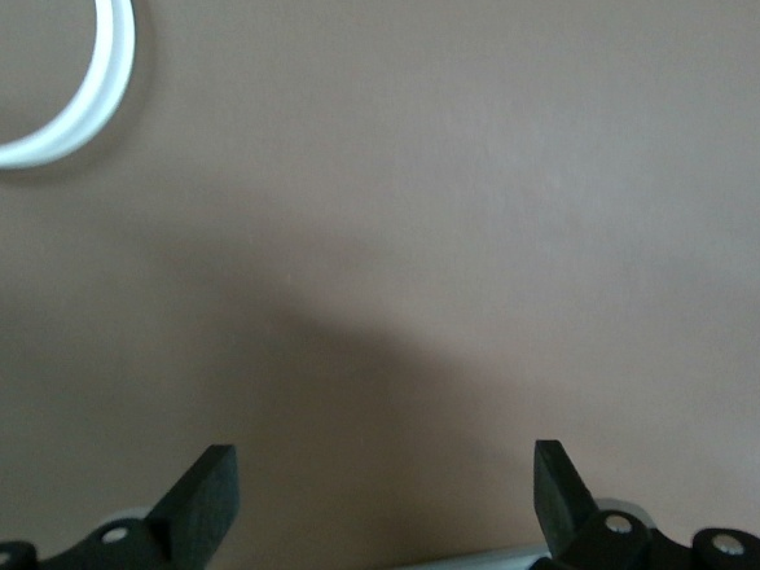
Input: Must the jaws be moved left so they line up with the white curved plastic strip at pixel [96, 100]?
Output: Yes.
Input: Does the robot need to move its hand up or down, as its camera sees things, to point at the white curved plastic strip at pixel [96, 100]? Tell me briefly.
Output: Needs to go up.
